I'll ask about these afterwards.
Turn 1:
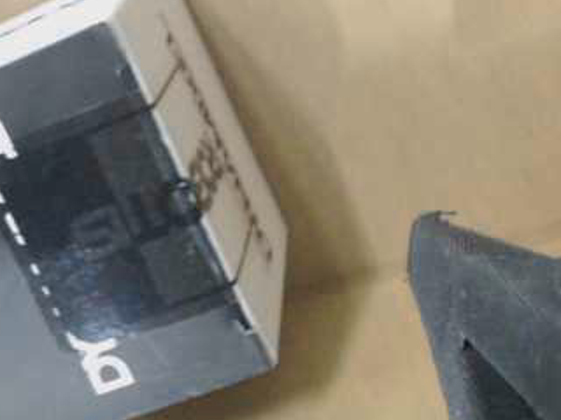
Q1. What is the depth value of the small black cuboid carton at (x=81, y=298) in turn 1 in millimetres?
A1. 161 mm

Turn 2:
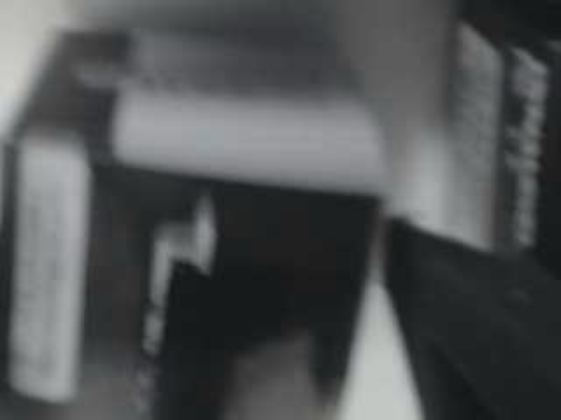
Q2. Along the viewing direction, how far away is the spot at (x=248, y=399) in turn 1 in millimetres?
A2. 175 mm

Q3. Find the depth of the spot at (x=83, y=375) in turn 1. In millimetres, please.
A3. 166 mm

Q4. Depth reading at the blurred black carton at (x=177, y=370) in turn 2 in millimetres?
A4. 142 mm

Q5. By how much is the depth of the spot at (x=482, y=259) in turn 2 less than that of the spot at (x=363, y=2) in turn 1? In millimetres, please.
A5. 61 mm

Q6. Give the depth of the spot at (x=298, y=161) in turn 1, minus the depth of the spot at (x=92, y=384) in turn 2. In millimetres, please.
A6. 66 mm

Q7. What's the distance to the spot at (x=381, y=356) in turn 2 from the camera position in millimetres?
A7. 208 mm

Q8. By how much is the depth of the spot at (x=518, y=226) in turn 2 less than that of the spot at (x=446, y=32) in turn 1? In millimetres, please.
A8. 45 mm

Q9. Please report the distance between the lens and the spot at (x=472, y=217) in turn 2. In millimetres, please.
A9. 179 mm

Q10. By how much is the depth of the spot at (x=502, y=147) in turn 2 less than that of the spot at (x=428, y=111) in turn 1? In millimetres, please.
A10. 46 mm

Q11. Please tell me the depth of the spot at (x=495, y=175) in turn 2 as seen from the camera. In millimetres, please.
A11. 164 mm

